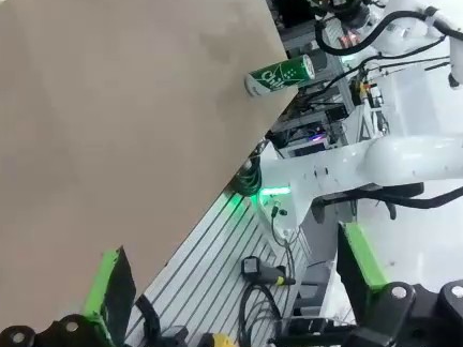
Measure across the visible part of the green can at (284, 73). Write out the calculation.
Actual size ≈ 14.2 cm
Edge pixels: (245, 86), (312, 65)
Apparent size = √((312 − 245)² + (86 − 65)²) = 70 px
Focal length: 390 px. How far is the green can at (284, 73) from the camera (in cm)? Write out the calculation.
Depth = focal length × actual size / apparent size = 390 × 14.2 / 70 = 79.1 cm
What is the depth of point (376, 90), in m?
2.724
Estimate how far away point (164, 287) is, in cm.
63.3
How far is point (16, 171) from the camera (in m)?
0.319
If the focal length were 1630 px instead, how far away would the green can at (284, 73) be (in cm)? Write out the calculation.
Depth = focal length × actual size / apparent size = 1630 × 14.2 / 70 = 330.7 cm
